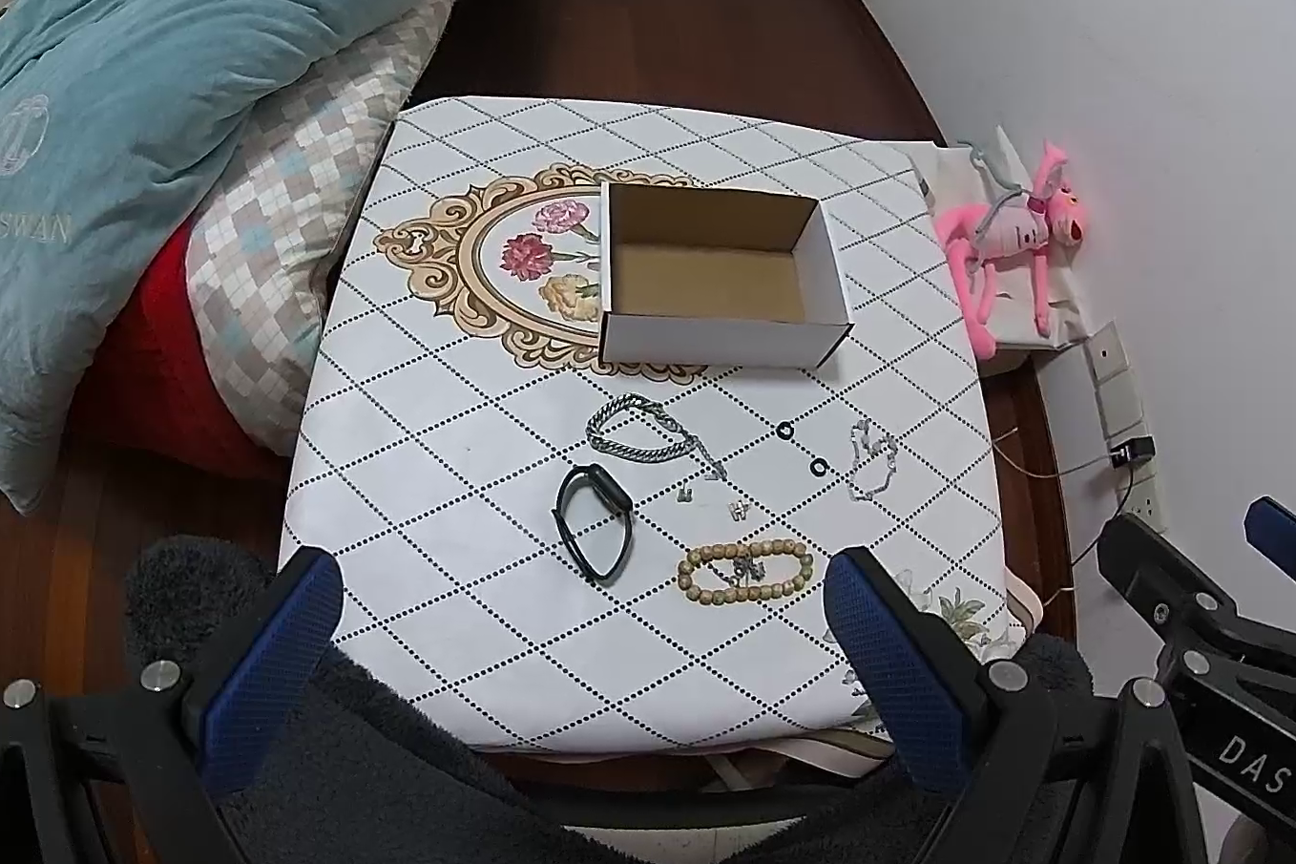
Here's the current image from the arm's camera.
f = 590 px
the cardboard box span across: 190 millimetres
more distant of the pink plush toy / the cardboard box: The pink plush toy
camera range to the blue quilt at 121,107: 341 millimetres
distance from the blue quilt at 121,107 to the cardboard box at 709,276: 533 millimetres
